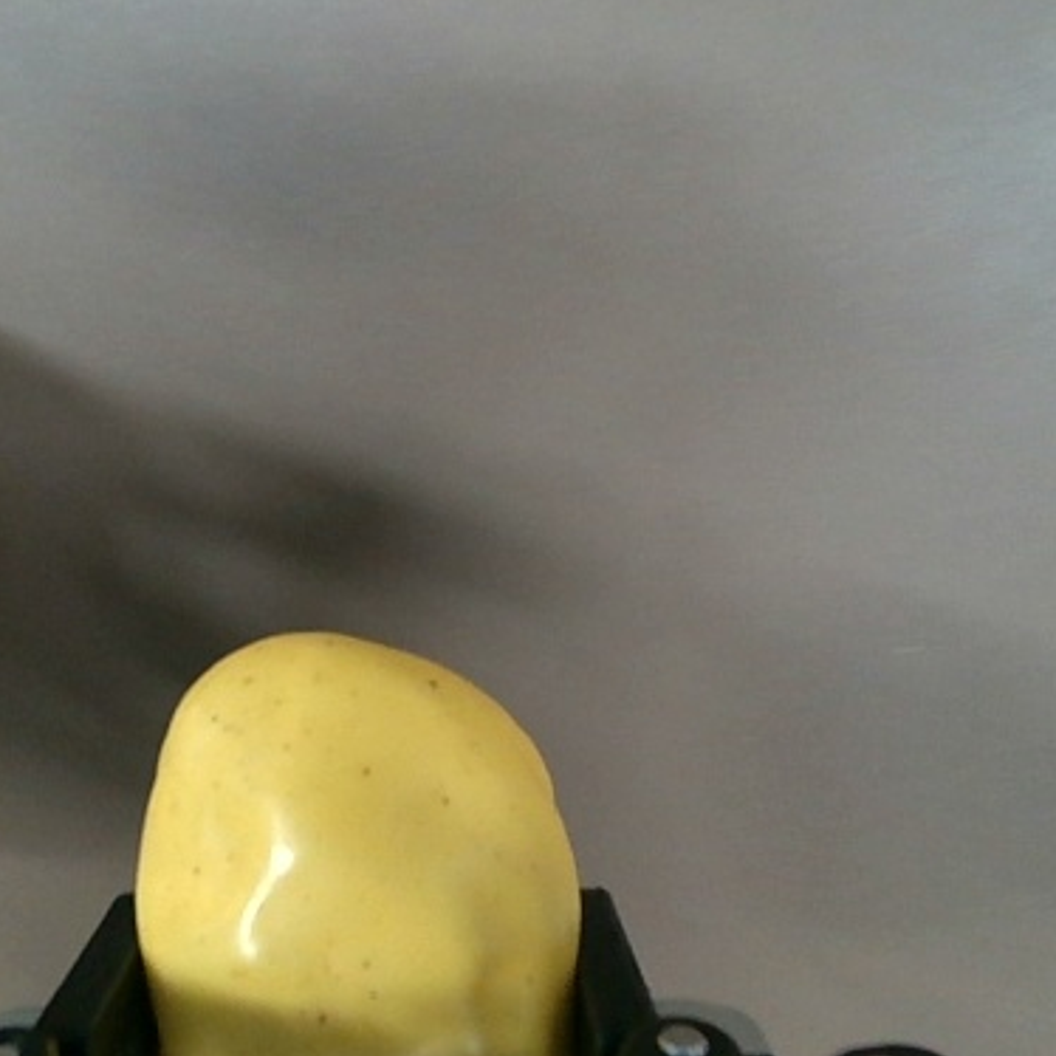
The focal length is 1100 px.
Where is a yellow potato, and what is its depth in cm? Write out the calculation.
Location: (357, 888)
Opposite edges: (139, 923), (577, 923)
Size in pixels = 577 − 139 = 438 px
True size ≈ 5.5 cm
Depth = focal length × true size / size in pixels = 1100 × 5.5 / 438 = 13.8 cm
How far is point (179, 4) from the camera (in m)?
0.261
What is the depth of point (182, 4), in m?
0.261
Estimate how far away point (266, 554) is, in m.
0.299
